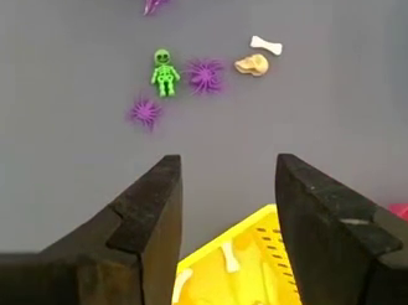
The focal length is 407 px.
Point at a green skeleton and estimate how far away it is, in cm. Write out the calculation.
Location: (162, 72)
Opposite edges: (165, 50), (165, 97)
Size in the image = 97 - 50 = 47 px
Physical size: about 3.5 cm
Depth = focal length * physical size / size in the image = 407 * 3.5 / 47 = 30.3 cm
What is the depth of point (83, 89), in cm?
29.7
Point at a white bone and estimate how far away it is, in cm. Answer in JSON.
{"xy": [266, 43], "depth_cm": 31.6}
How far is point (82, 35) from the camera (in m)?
0.303
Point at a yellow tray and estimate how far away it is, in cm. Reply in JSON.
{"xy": [230, 257], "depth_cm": 28.9}
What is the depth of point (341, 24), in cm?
33.1
